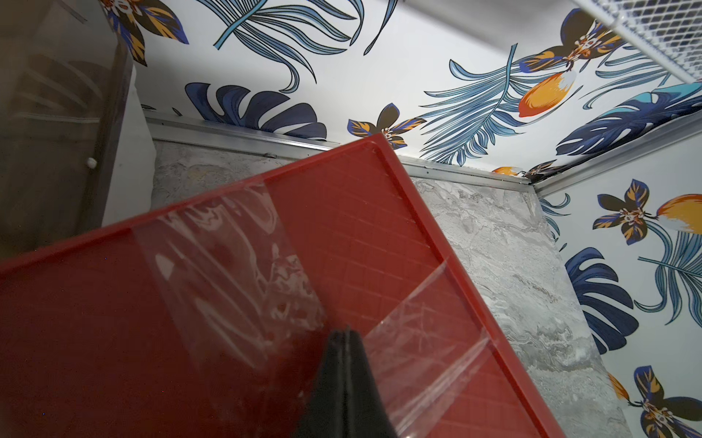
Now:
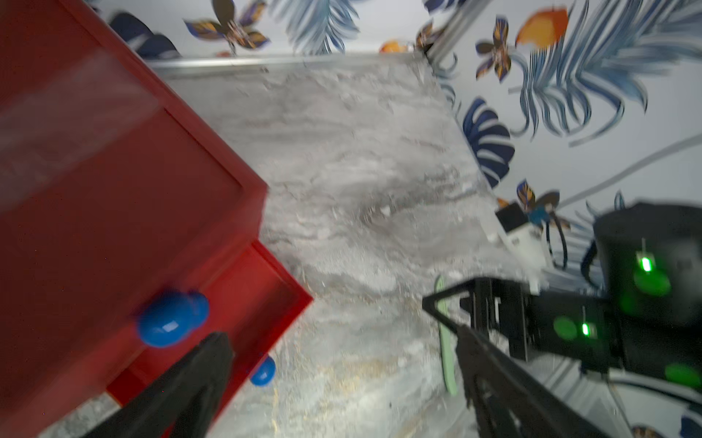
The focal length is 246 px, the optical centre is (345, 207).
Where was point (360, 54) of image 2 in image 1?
[475, 171]
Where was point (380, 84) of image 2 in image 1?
[495, 208]
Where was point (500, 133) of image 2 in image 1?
[619, 297]
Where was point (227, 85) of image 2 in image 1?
hidden
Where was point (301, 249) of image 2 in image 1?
hidden
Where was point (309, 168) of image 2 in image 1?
hidden
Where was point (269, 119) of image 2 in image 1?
hidden
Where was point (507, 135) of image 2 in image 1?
[629, 303]
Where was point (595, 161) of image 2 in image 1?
out of view
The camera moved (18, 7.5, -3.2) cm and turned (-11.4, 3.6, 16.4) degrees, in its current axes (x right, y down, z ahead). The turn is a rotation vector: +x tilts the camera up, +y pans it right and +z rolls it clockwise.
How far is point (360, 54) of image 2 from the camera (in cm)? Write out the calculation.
In image 1: (475, 171)
Lens distortion: small, but non-square pixels can throw off triangulation
Estimated depth ≈ 55.8 cm
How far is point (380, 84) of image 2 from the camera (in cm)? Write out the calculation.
In image 1: (495, 208)
Lens distortion: small, but non-square pixels can throw off triangulation
Estimated depth ≈ 55.1 cm
